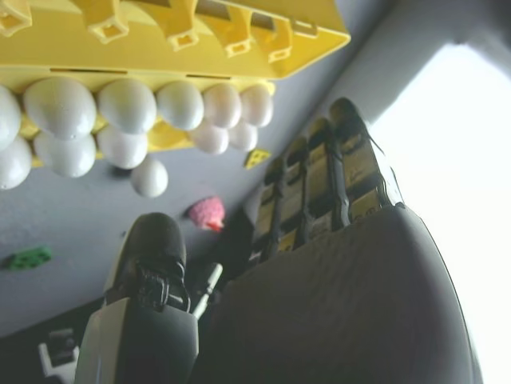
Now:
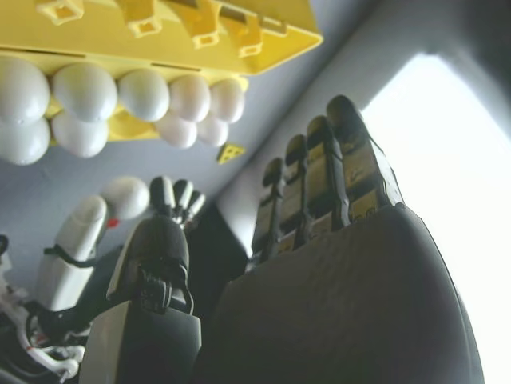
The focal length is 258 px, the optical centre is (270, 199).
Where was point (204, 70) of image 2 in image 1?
[234, 78]
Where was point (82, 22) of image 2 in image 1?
[125, 40]
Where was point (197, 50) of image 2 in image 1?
[229, 59]
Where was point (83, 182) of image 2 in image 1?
[122, 192]
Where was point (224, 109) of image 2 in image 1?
[254, 114]
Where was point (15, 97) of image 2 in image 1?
[68, 114]
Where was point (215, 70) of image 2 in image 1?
[245, 76]
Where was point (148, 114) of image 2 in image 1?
[186, 124]
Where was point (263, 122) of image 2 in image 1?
[288, 124]
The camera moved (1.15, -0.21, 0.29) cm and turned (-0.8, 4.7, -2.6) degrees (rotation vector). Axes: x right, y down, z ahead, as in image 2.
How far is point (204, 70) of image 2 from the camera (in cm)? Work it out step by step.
Same point in image 1: (234, 78)
Lens distortion: small
With the camera's turn undone = (234, 78) rotated by (0.8, -4.7, 2.6) degrees = (218, 70)
Shift in x = 218 - 204 = 14 px
Pixels from centre = 218 - 270 = -52 px
Depth = (focal length * move right - pixels from centre * move ahead) / shift = (258 * 1.15 - (-52) * 0.29) / 14 = (296.7 - (-15.08)) / 14 = 311.78 / 14 = 22.3 cm
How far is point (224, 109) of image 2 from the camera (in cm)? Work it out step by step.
Same point in image 1: (254, 114)
Lens distortion: small
With the camera's turn undone = (254, 114) rotated by (0.8, -4.7, 2.6) degrees = (236, 108)
Shift in x = 236 - 224 = 12 px
Pixels from centre = 236 - 270 = -34 px
Depth = (focal length * move right - pixels from centre * move ahead) / shift = (258 * 1.15 - (-34) * 0.29) / 12 = (296.7 - (-9.86)) / 12 = 306.56 / 12 = 25.5 cm
